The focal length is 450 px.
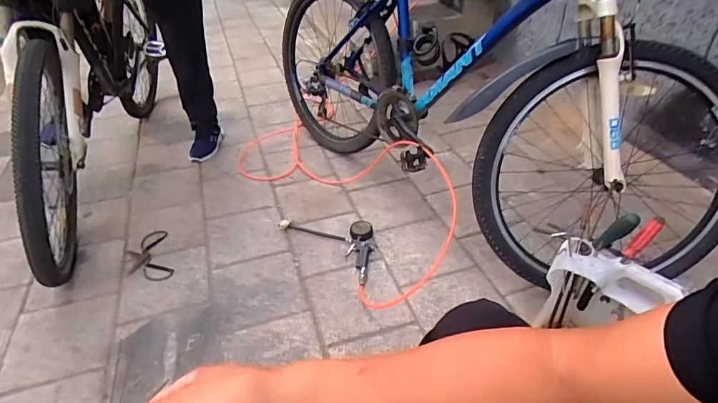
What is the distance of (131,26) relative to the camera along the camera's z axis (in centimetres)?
178.3

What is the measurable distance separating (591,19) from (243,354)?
113.6 centimetres

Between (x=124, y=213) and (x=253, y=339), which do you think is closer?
(x=253, y=339)

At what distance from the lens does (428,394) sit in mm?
365

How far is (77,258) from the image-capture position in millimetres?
1340

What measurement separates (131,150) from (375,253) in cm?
119.6

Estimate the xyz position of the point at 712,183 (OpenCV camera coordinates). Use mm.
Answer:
(1227, -61, 1556)

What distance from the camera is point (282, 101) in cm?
210.6

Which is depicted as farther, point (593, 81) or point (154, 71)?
point (154, 71)

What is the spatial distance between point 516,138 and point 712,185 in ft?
3.234

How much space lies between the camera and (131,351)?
109.3cm

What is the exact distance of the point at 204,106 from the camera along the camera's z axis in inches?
70.63

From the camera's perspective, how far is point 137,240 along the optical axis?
1400mm

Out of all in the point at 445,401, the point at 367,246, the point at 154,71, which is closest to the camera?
the point at 445,401

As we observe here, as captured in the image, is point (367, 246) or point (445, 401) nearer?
point (445, 401)

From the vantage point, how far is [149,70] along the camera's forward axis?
6.244ft

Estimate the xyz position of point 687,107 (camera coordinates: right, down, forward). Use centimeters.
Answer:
(105.7, -30.2, 144.2)

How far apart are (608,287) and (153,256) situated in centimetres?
119.1

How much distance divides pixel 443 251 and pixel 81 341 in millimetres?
966

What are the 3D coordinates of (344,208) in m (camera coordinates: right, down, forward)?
(-0.050, 0.023, 1.544)

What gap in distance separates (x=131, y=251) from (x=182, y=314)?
328mm

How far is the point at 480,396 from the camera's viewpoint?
36.1cm

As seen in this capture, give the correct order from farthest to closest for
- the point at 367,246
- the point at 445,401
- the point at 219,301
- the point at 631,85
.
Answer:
the point at 367,246
the point at 219,301
the point at 631,85
the point at 445,401
